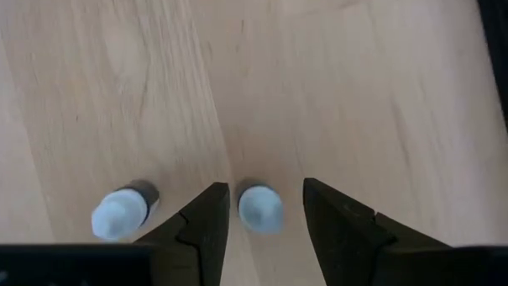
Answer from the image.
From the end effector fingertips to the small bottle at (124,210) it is 2 inches.
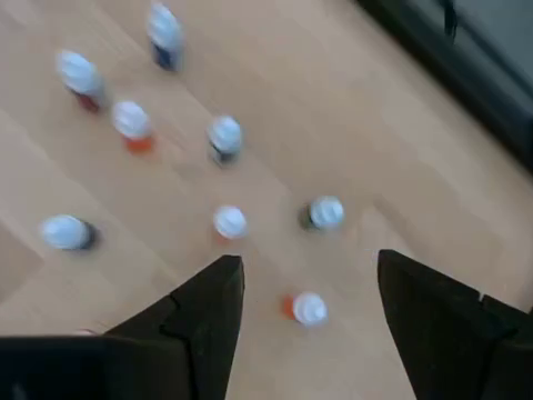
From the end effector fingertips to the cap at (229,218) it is 4 inches.
